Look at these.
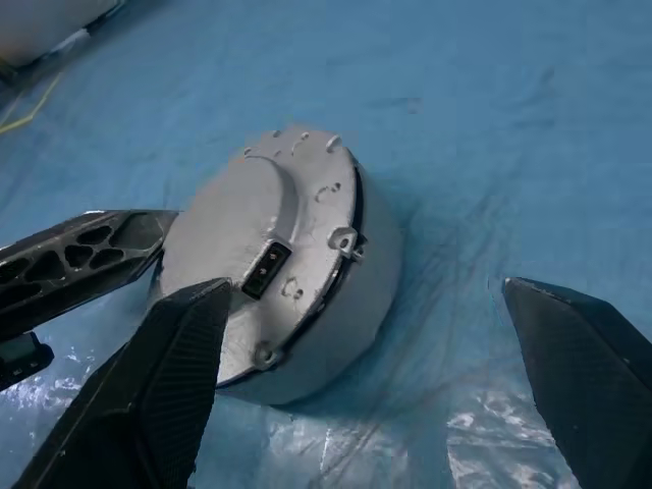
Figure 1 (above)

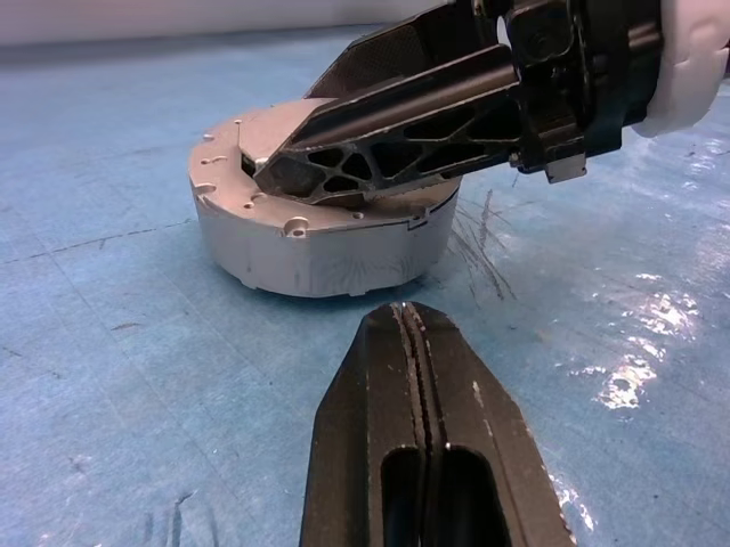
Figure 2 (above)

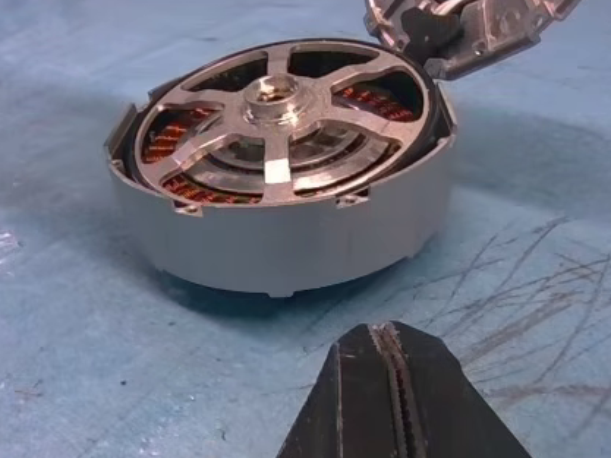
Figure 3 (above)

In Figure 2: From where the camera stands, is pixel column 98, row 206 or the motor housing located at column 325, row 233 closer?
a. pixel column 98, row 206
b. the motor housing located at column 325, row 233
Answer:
b
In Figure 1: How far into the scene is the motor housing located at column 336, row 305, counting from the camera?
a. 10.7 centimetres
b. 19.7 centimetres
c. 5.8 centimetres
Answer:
a
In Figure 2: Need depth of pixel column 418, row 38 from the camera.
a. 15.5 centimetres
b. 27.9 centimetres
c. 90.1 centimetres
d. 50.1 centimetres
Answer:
a
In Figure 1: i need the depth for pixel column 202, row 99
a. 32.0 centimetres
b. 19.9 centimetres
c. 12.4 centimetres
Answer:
a
